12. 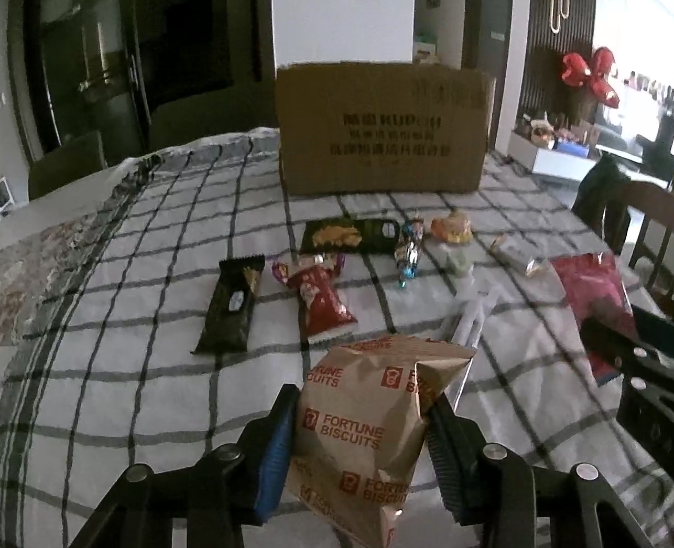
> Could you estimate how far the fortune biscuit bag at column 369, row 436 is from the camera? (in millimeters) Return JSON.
{"estimate_mm": 90}
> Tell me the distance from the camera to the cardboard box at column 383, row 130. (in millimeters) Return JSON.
{"estimate_mm": 311}
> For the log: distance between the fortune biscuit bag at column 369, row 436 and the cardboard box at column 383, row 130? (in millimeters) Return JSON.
{"estimate_mm": 301}
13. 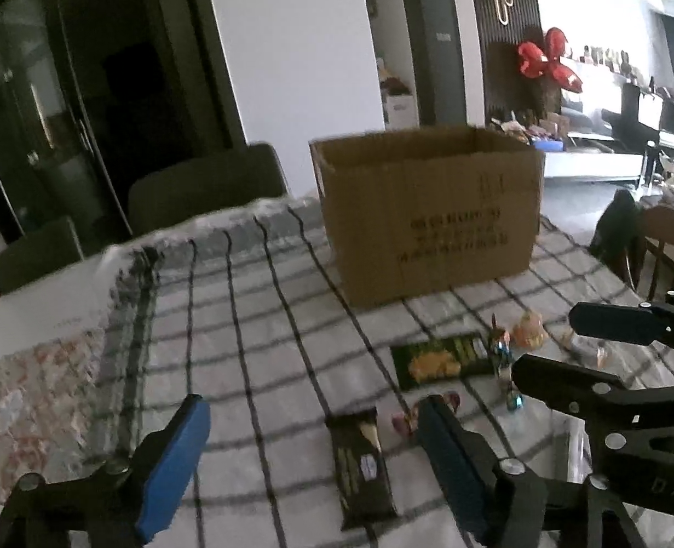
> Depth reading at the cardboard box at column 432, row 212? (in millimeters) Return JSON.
{"estimate_mm": 301}
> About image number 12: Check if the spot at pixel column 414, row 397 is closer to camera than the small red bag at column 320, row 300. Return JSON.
{"estimate": true}
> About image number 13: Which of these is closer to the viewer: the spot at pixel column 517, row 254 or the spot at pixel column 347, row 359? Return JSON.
{"estimate": "spot at pixel column 347, row 359"}
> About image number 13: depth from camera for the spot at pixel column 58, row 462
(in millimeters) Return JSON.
{"estimate_mm": 215}
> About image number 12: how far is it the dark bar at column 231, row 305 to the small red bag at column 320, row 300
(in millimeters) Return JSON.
{"estimate_mm": 66}
